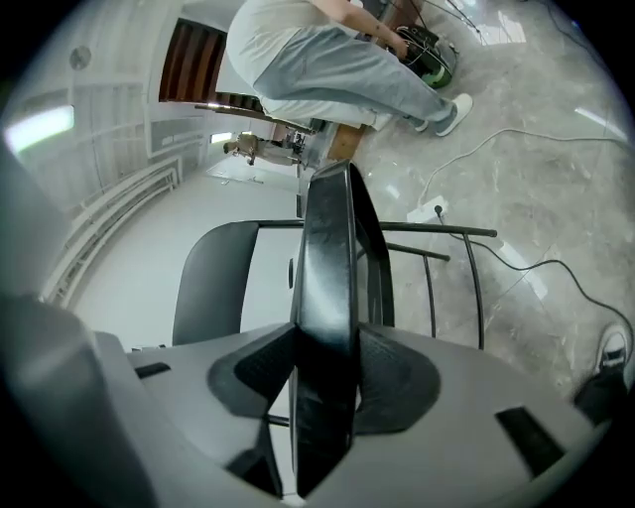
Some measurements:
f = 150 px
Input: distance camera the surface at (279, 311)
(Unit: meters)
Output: Around 1.180 meters.
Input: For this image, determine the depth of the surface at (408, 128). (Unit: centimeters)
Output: Maybe 77.2 centimeters.
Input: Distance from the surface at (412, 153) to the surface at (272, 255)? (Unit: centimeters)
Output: Around 152.3 centimeters.
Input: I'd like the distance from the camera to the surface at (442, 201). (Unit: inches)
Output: The camera is 22.3 inches from the surface at (442, 201).
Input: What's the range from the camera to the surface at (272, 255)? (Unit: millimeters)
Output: 1587 millimeters, roughly.
